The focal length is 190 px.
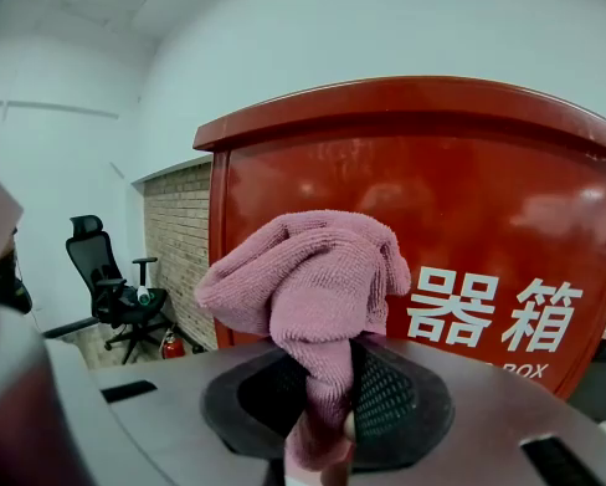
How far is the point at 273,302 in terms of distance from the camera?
81 millimetres

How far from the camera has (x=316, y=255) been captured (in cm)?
7.8

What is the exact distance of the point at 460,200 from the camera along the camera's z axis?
0.067 meters

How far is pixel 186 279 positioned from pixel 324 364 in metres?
1.526

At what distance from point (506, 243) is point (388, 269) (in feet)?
0.197

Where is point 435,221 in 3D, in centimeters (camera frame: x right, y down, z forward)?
(6.2, -1.0, 7.5)

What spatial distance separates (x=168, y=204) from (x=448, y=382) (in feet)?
5.738

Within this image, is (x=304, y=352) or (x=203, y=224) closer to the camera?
(x=304, y=352)

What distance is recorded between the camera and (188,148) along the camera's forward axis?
35.59 inches

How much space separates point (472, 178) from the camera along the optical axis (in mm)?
62

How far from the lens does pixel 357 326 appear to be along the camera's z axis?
7.3cm

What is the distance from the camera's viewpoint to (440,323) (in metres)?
0.079

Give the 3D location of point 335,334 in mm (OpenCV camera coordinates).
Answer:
(12, 36, 69)

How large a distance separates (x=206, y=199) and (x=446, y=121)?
46.50 inches

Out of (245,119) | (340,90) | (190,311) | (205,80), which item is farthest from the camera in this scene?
(190,311)

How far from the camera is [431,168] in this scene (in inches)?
2.81

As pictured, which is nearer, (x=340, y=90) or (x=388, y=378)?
(x=388, y=378)

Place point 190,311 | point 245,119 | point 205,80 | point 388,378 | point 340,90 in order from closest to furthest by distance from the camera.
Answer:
point 388,378 < point 340,90 < point 245,119 < point 205,80 < point 190,311

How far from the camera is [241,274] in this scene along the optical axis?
0.278 ft

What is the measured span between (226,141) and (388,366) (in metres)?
0.173

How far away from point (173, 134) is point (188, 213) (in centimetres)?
50.7

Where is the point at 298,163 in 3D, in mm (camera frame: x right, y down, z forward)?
(-4, -48, 110)

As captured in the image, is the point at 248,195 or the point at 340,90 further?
the point at 248,195
